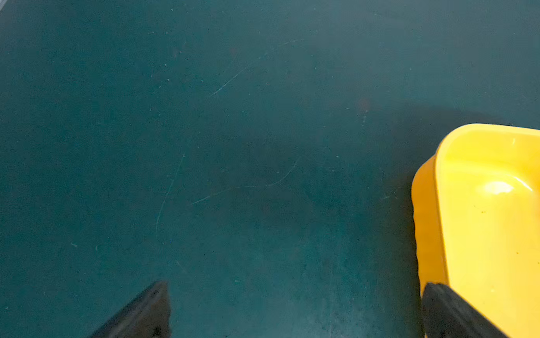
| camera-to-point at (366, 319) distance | 8.5 in |
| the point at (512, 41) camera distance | 12.0 in |
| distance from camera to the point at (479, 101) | 11.0 in |
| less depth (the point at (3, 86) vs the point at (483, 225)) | the point at (483, 225) |
